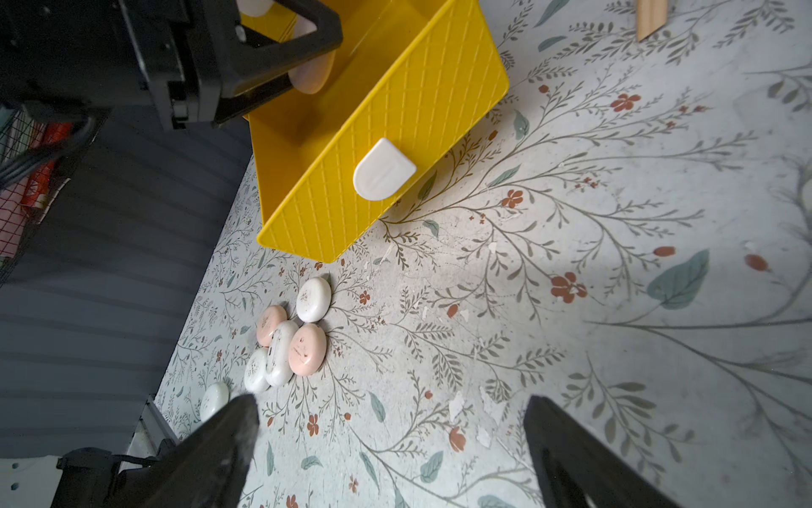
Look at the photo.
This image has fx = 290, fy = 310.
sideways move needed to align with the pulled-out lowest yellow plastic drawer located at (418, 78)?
1.2 cm to the right
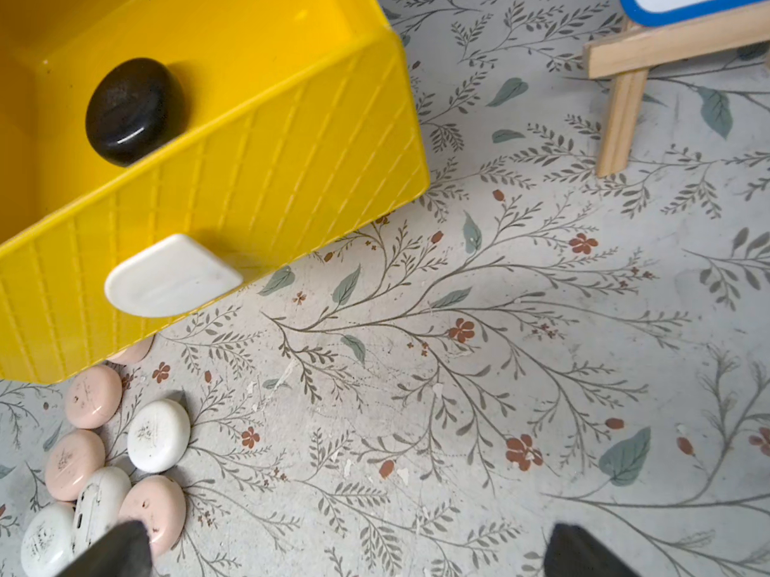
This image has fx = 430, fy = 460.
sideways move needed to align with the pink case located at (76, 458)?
21.5 cm to the left
